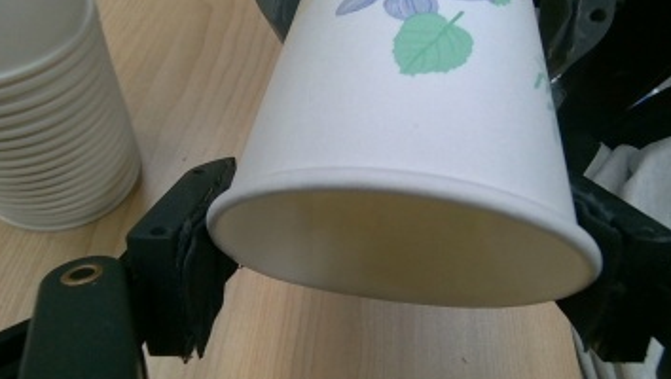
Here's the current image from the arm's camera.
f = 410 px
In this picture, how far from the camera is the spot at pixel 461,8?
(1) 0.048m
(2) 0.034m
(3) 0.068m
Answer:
3
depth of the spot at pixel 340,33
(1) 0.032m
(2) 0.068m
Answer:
2
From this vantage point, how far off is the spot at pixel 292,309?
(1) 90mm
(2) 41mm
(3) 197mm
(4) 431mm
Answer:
3
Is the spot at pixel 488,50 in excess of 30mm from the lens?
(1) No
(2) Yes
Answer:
2
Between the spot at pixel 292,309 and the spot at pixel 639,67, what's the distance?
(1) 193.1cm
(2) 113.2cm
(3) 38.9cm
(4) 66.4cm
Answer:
3
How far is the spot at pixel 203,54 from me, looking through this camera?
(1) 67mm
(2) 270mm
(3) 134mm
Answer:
2
